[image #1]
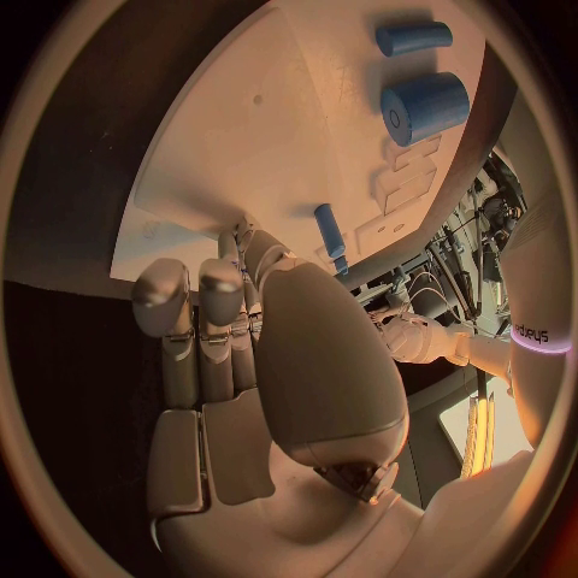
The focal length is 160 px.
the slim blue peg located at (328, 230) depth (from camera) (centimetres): 12.8
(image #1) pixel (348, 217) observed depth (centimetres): 18.3
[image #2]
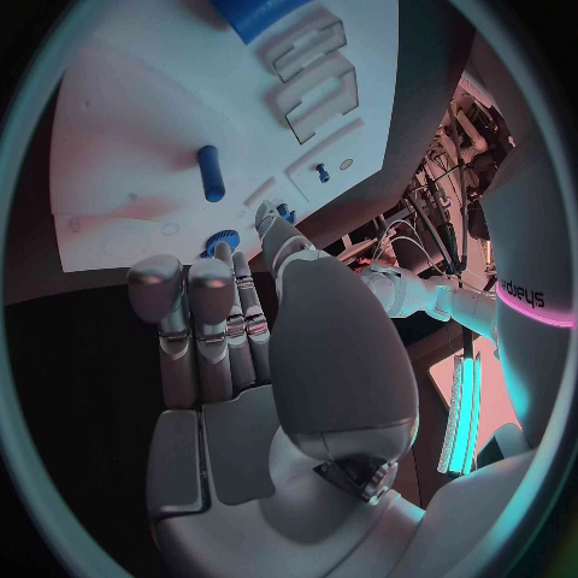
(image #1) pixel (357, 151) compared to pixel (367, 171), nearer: pixel (357, 151)
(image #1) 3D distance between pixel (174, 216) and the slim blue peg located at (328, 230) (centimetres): 12.2
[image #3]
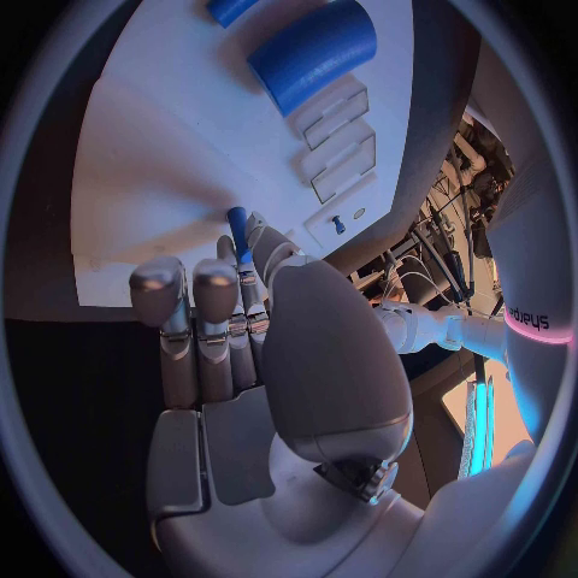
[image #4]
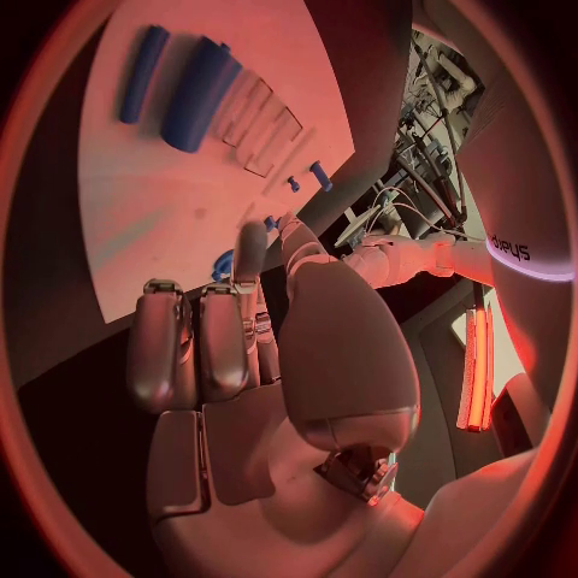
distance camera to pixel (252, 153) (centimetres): 13.7
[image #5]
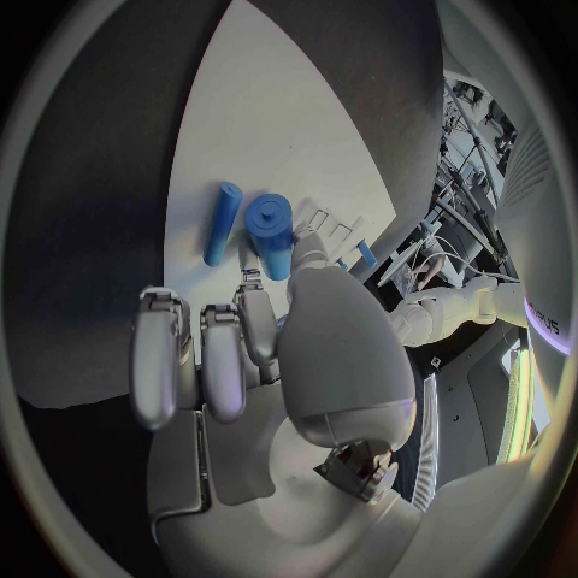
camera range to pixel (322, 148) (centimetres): 10.2
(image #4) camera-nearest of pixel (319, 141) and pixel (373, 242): pixel (319, 141)
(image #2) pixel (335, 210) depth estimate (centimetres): 38.5
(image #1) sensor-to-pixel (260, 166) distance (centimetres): 9.7
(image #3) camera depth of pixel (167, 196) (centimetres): 9.6
